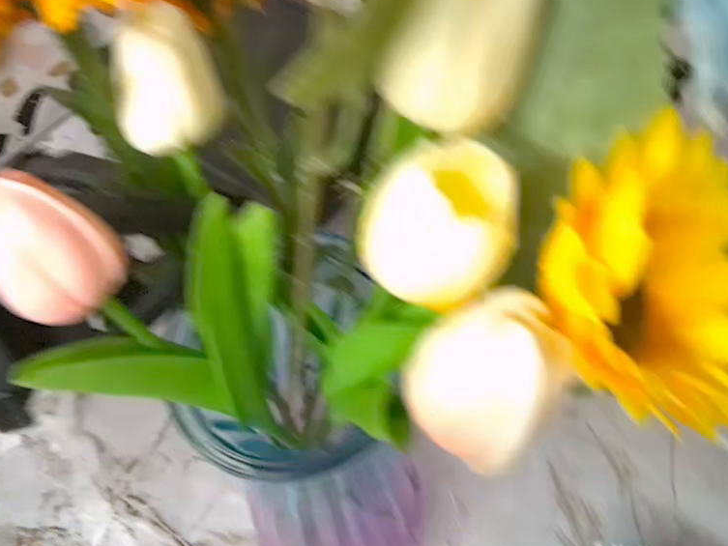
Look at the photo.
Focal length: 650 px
I want to know how far the point at (624,158) is from the camera.
[A] 0.153 m
[B] 0.101 m
[C] 0.231 m
-> [A] 0.153 m
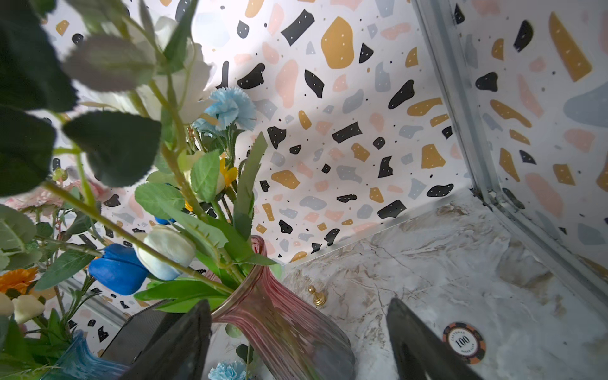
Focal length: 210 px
I want to know how far the point at (504,79) is from the camera.
[A] 0.259 m
[B] 0.064 m
[C] 0.032 m
[D] 0.128 m
-> [A] 0.259 m
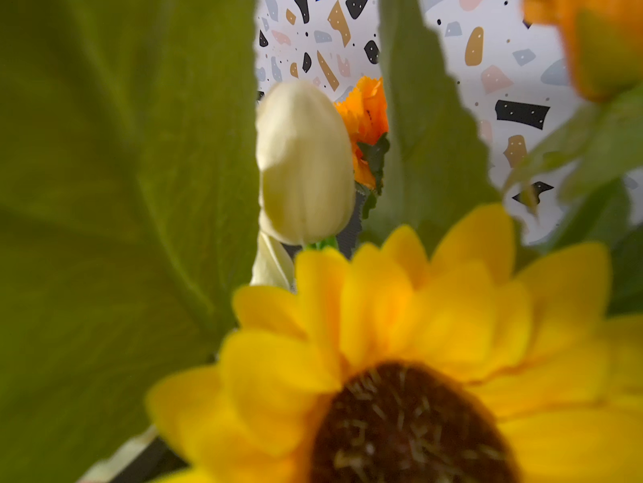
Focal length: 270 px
I want to know how far the point at (172,415) is from the camera.
[A] 0.091 m
[B] 0.063 m
-> [B] 0.063 m
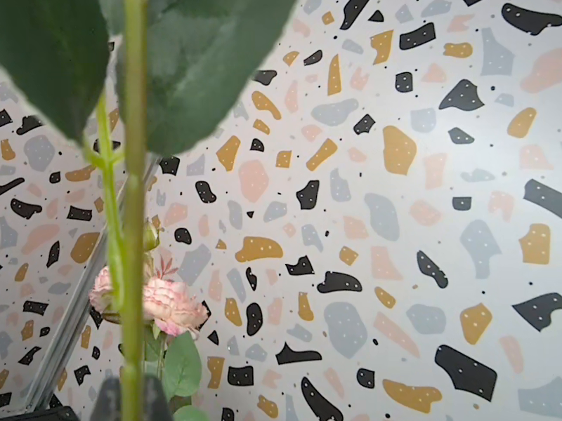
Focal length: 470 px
I want to know how far the point at (492,375) is from the camera.
[A] 0.112 m
[B] 0.198 m
[C] 0.349 m
[D] 0.618 m
-> [D] 0.618 m
